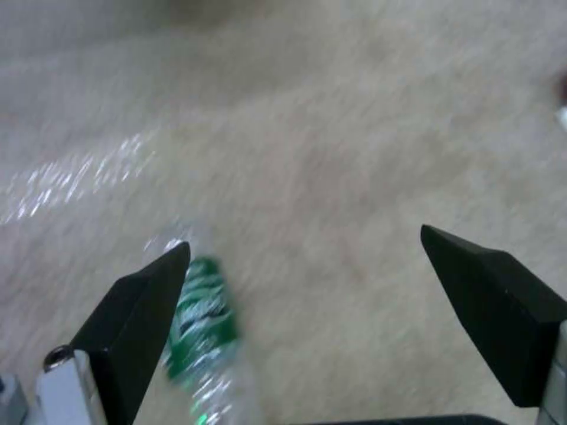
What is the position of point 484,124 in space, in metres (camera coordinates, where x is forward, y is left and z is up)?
(0.357, -0.247, 0.079)

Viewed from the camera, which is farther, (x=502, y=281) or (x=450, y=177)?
(x=450, y=177)

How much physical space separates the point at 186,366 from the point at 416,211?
0.797 ft

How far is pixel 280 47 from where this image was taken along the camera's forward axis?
1.233 feet

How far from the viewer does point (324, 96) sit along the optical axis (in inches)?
13.83

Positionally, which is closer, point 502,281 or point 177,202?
point 502,281

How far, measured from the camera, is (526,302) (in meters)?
0.08

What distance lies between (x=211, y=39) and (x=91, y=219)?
21.5 centimetres

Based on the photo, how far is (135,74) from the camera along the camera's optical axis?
33.8 centimetres

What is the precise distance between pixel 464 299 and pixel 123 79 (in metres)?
0.36

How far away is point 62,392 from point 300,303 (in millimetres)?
207

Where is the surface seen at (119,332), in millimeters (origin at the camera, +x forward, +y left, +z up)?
(75, 42, -24)

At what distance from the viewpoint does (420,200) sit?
12.13 inches

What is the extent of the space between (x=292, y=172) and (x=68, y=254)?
214 mm

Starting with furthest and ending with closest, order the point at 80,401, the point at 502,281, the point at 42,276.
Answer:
the point at 42,276 > the point at 502,281 > the point at 80,401

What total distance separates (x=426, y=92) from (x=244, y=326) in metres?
0.31

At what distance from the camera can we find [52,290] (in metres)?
0.24

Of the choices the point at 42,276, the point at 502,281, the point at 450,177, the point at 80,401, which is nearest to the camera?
the point at 80,401

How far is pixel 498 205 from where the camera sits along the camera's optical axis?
31.4 cm

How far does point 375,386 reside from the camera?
23.8cm

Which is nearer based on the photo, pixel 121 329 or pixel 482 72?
pixel 121 329

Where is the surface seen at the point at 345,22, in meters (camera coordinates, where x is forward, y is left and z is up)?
(0.406, -0.087, 0.197)

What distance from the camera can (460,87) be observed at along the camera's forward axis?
0.38 metres
